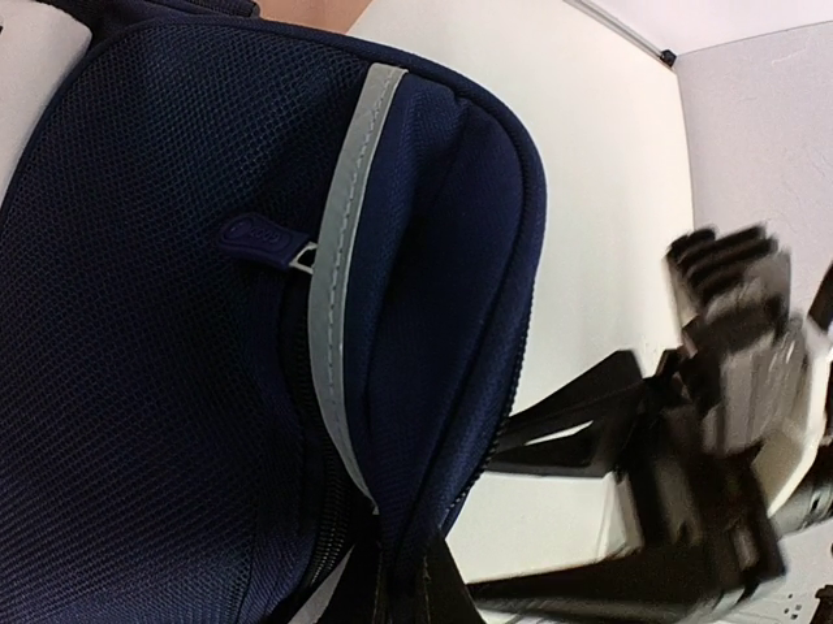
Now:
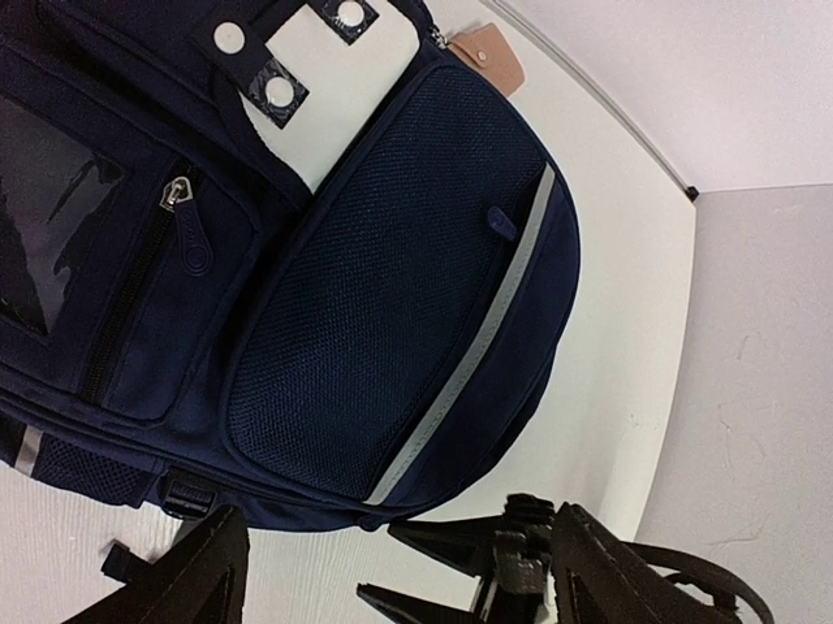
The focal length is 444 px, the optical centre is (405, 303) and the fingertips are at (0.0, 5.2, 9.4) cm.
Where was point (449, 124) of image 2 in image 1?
[121, 132]
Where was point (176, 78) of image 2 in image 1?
out of view
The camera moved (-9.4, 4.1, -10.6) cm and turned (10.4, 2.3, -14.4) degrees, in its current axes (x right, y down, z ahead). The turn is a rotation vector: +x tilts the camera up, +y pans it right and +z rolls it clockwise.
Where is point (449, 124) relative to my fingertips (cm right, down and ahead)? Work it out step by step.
Match in image 1: (121, 132)
Lens distortion: too large to triangulate
Estimated depth ≈ 22.0 cm
Right of the camera ≈ 2.3 cm
Down from the camera ≈ -9.5 cm
Offset = (right, down, depth) - fingertips = (2.3, -9.5, 22.0) - (0.0, 5.2, 9.4) = (2.3, -14.7, 12.6) cm
Between the fingers? no
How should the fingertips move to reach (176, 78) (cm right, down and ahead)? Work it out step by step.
Match in image 1: out of view, so can't triangulate
Estimated depth ≈ 15.5 cm
Right of the camera ≈ -9.8 cm
Down from the camera ≈ -9.6 cm
Offset = (right, down, depth) - fingertips = (-9.8, -9.6, 15.5) - (0.0, 5.2, 9.4) = (-9.8, -14.8, 6.1) cm
Between the fingers? no
